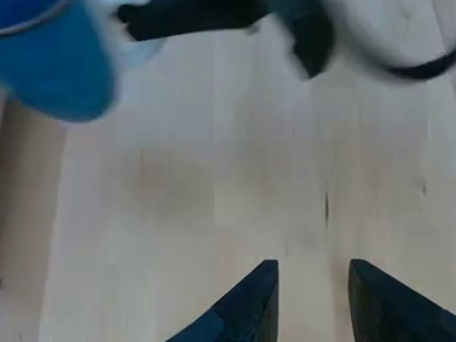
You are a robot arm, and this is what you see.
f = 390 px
Compute the lateral displacement of the blue mug at (19, 45) from the center of the fingertips. (Unit: meters) -> My estimate is 0.137 m to the left.
In the camera on the hand, the blue mug at (19, 45) is how much up or down from the gripper center line in meters? -> Moving 0.065 m up aligns it.
Along the gripper's pointing direction, how far is the fingertip plane from the blue mug at (19, 45) in meters? -> About 0.110 m.
